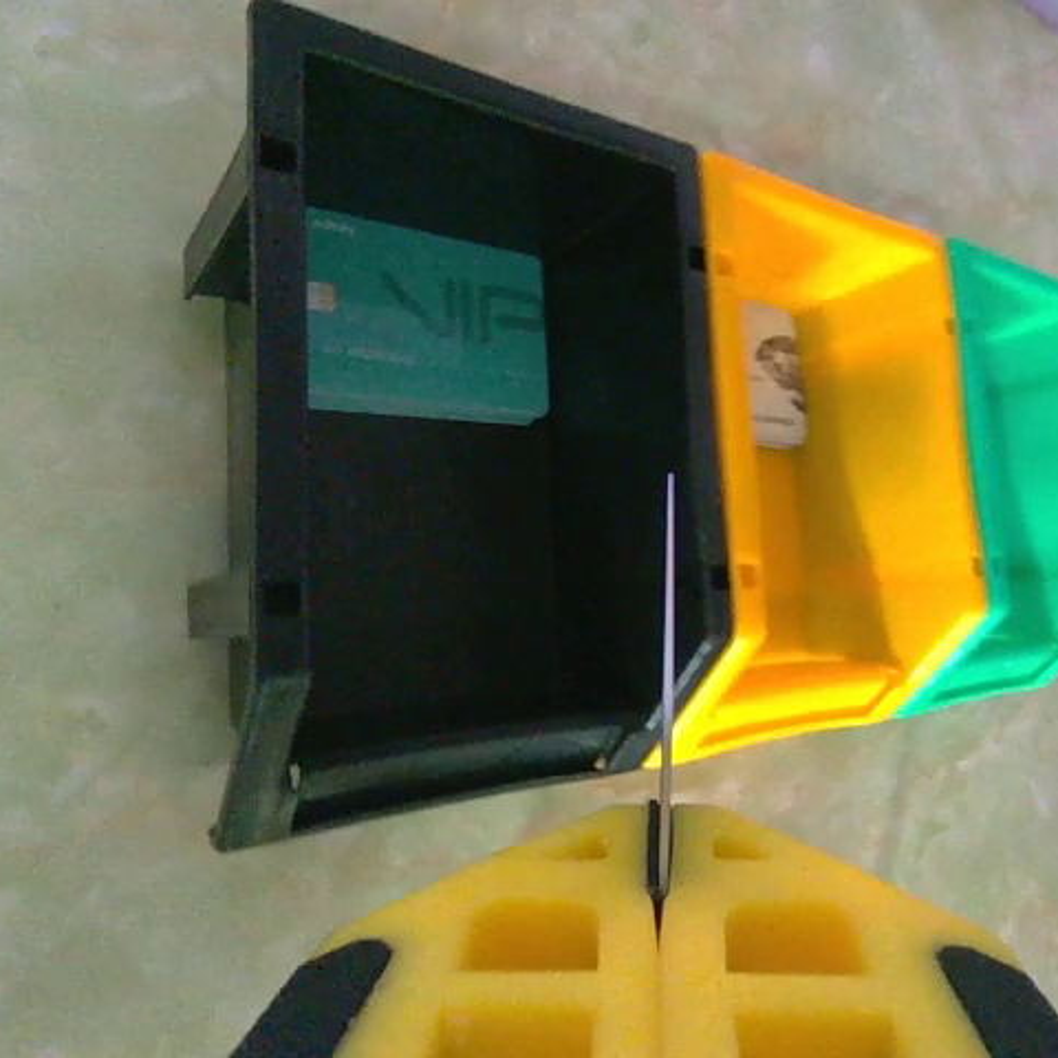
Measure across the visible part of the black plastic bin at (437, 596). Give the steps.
Real size ≈ 18.4 cm
Opposite edges: (419, 53), (473, 794)
Size in the image = √((473 − 419)² + (794 − 53)²) = 743 px
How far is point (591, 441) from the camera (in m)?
0.266
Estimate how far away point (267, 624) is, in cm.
16.3
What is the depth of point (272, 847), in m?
0.230
